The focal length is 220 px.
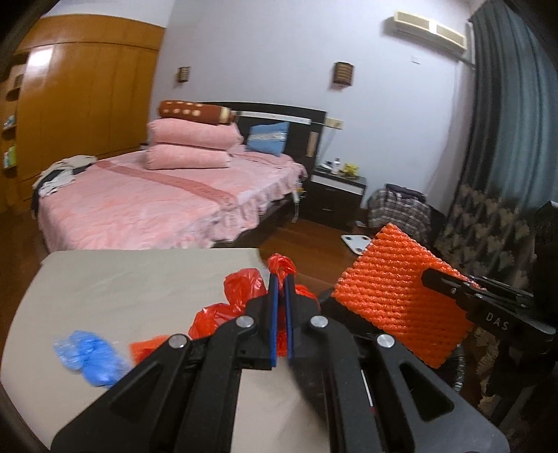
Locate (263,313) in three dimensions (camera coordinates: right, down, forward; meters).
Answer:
(-0.008, 0.036, 0.086)

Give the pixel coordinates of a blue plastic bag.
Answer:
[91,355]

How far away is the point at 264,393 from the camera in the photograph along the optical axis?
21.8cm

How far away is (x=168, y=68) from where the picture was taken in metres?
2.269

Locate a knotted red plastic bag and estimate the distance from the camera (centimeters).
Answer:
[244,288], 12.6 centimeters

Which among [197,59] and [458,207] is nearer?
[458,207]

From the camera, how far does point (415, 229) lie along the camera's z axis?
5.656 ft

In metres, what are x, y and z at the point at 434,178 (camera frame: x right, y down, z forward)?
(1.547, -0.505, 1.711)

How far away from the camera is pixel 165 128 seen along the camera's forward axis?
1.106 metres

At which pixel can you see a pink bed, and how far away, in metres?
[140,202], 0.755 metres

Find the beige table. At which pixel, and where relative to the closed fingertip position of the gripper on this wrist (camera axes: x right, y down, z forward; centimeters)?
[122,286], offset (-30.8, 7.7, 19.3)

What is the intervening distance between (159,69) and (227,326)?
3.970 m

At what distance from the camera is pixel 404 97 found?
1.552 metres

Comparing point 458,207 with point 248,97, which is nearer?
point 458,207

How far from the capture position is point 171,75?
2.303 meters

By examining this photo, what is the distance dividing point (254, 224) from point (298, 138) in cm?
125.6

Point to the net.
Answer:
[394,296]

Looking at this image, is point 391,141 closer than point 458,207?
No

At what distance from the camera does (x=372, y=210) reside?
1830mm

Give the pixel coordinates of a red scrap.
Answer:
[146, 348]

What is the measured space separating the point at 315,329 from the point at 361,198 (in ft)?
5.913

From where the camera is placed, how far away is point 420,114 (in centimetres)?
155.4

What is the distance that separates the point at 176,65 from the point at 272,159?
241.7 centimetres
